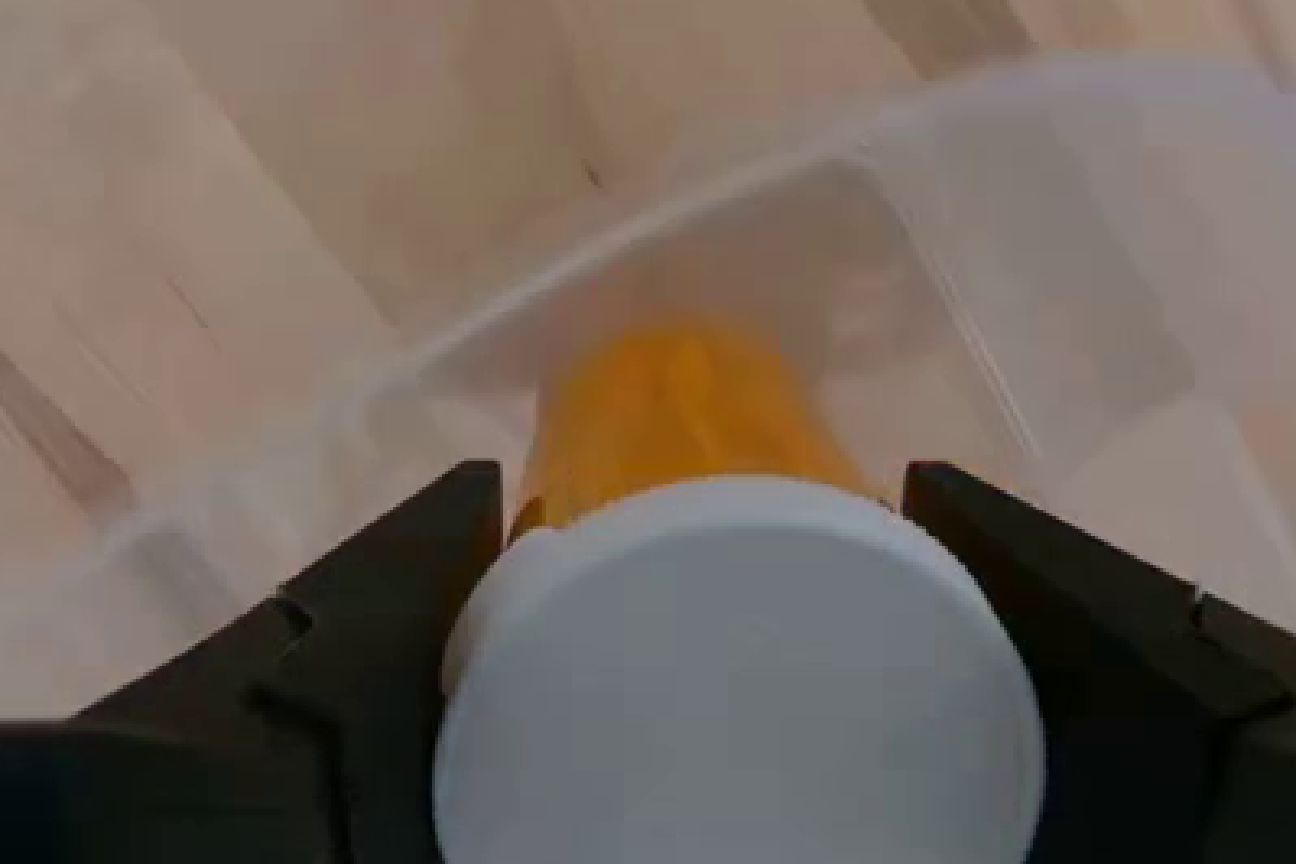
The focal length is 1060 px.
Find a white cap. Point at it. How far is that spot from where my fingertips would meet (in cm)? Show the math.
Where the fingertips would meet: at (720, 503), depth ≈ 10.9 cm
White cap: at (742, 725), depth ≈ 8.0 cm
Ahead = object depth - fingertip depth = 8.0 - 10.9 = -2.9 cm
Right of the fingertips ≈ -0.1 cm
Down from the fingertips ≈ 1.2 cm
Straight-line distance = √(ahead² + right² + down²) = √((-2.9)² + (-0.1)² + 1.2²) = 3.1 cm
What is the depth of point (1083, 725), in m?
0.074
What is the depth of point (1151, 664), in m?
0.067
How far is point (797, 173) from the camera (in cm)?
14.5
